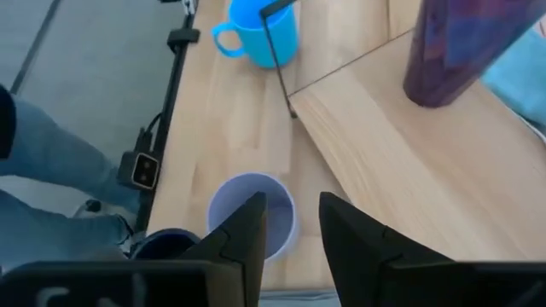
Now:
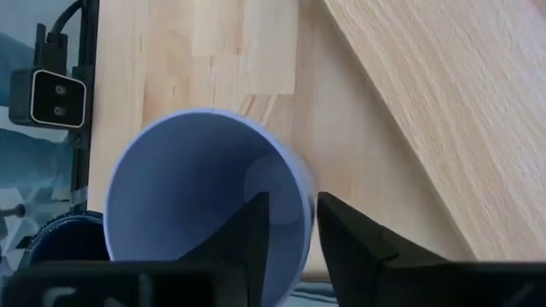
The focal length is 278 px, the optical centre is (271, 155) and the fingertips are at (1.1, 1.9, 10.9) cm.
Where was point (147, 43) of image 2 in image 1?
[200, 139]
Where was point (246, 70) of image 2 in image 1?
[260, 158]
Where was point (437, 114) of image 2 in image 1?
[364, 191]
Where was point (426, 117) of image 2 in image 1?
[359, 191]
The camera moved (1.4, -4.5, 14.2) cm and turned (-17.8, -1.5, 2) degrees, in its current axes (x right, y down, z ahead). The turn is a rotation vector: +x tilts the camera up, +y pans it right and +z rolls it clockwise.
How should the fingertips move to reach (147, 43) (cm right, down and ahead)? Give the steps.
In image 1: (200, 139)
Lens distortion: small
Corrected for the turn = (200, 139) rotated by (17.8, 1.5, -2) degrees = (201, 51)
Parallax in x = 201 − 147 = 54 px
Pixels from centre = 201 − 271 = -70 px
Depth = (focal length × move right − pixels from centre × move ahead) ÷ parallax = (278 × 1.4 − (-70) × 14.2) ÷ 54 = (389.2 − (-994)) ÷ 54 = 1383.2 ÷ 54 = 25.6 cm
Right of the camera = (x − centre x) × depth ÷ focal length = (147 − 271) × 25.6 ÷ 278 = -11.4 cm
Down from the camera = (y − centre y) × depth ÷ focal length = (43 − 155) × 25.6 ÷ 278 = -10.3 cm
Offset = (right, down, depth) − fingertips = (-11.4, -10.3, 25.6) − (1.1, 1.9, 10.9) = (-12.5, -12.2, 14.7) cm
Between the fingers? no
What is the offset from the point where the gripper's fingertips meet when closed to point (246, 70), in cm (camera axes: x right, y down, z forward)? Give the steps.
In image 1: (260, 158)
Lens distortion: small
Corrected for the turn = (260, 158) rotated by (17.8, 1.5, -2) degrees = (266, 69)
Parallax in x = 266 − 246 = 20 px
Pixels from centre = 266 − 271 = -5 px
Depth = (focal length × move right − pixels from centre × move ahead) ÷ parallax = (278 × 1.4 − (-5) × 14.2) ÷ 20 = (389.2 − (-71)) ÷ 20 = 460.2 ÷ 20 = 23.0 cm
Right of the camera = (x − centre x) × depth ÷ focal length = (246 − 271) × 23.0 ÷ 278 = -2.1 cm
Down from the camera = (y − centre y) × depth ÷ focal length = (70 − 155) × 23.0 ÷ 278 = -7.0 cm
Offset = (right, down, depth) − fingertips = (-2.1, -7.0, 23.0) − (1.1, 1.9, 10.9) = (-3.2, -8.9, 12.1) cm
Between the fingers? no
